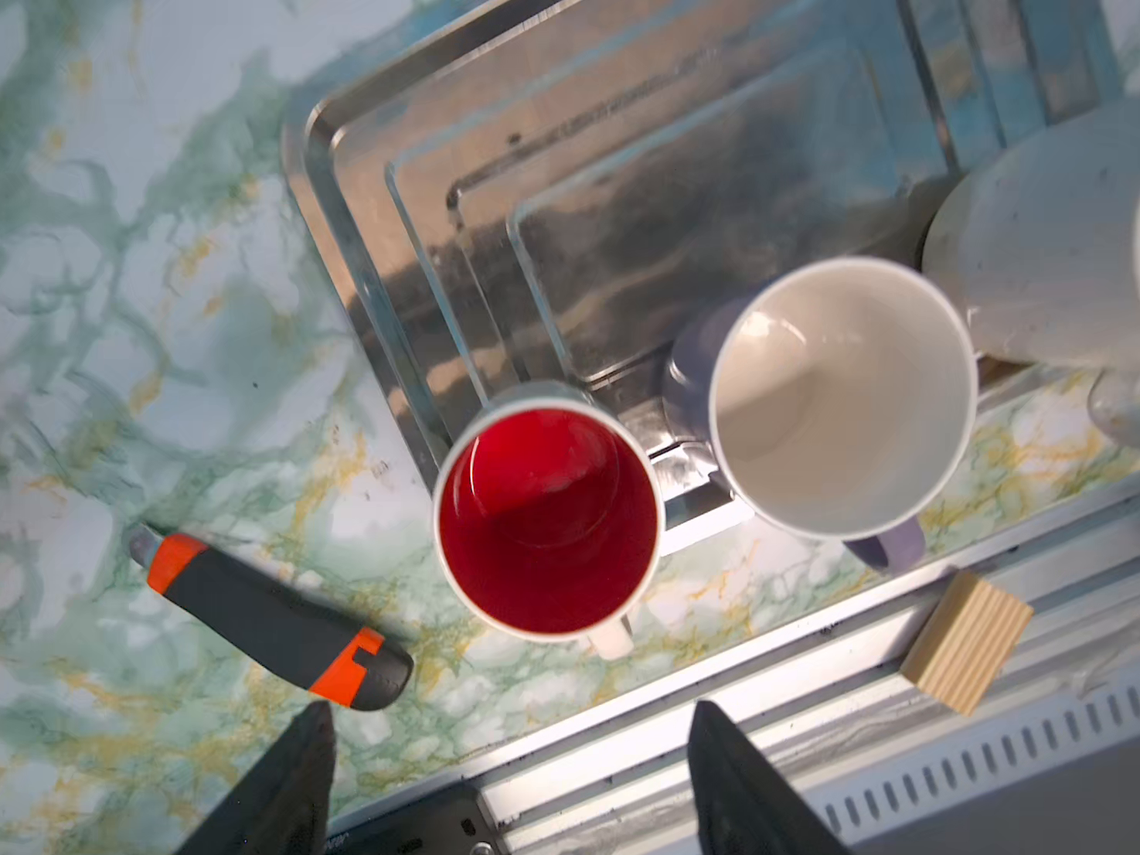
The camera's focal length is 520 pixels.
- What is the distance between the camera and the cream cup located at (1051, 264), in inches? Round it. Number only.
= 7
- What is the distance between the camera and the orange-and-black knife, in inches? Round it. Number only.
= 11
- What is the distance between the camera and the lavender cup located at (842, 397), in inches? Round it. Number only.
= 9
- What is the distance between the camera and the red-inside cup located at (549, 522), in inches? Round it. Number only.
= 11
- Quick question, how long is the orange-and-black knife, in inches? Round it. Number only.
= 7
